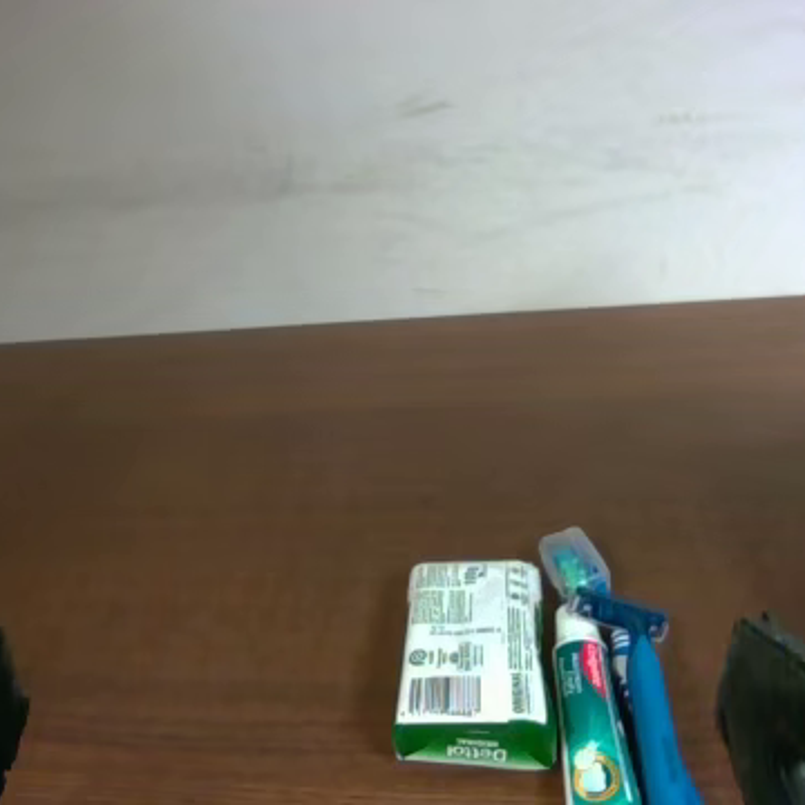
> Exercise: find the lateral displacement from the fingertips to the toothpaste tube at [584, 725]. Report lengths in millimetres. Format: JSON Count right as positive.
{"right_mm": 74}
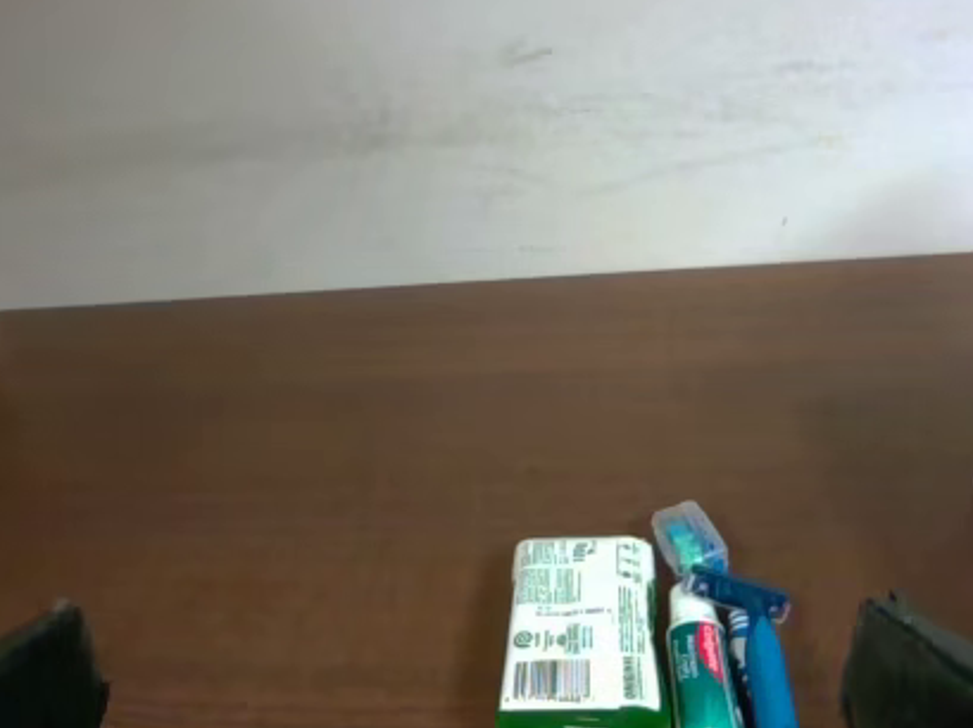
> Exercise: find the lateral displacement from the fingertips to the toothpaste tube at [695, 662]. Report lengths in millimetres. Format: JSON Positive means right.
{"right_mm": 77}
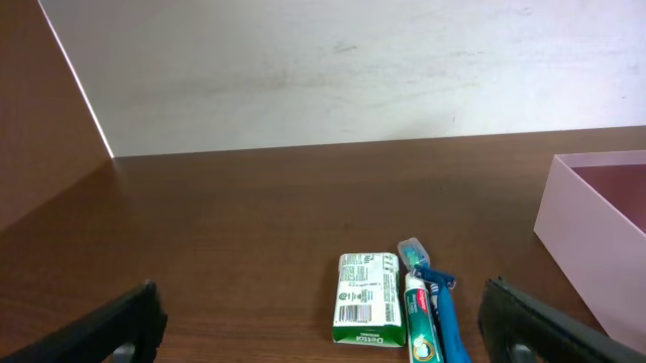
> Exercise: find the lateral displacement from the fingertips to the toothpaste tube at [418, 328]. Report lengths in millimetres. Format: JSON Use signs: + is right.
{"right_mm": 74}
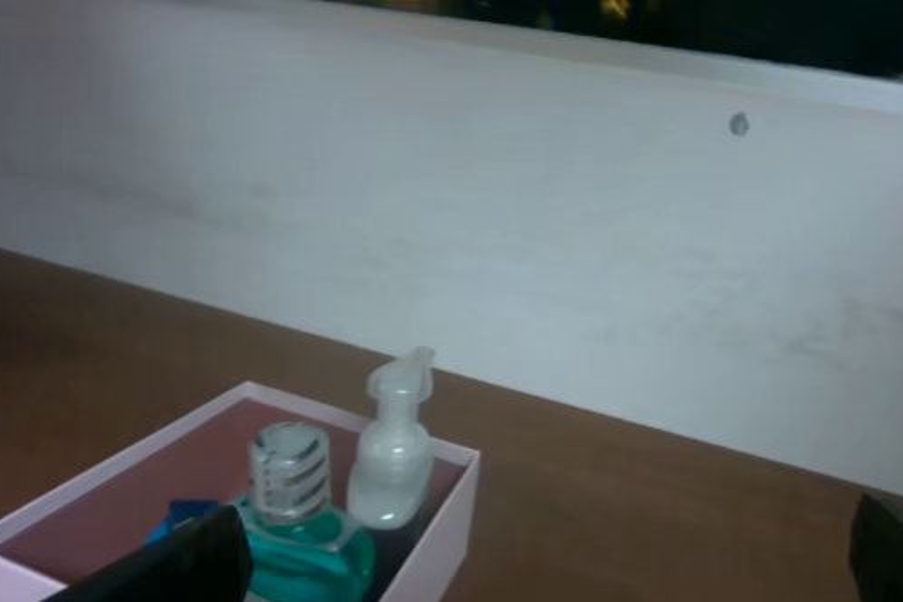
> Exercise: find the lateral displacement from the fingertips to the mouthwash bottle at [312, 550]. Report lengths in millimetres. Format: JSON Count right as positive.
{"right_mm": -94}
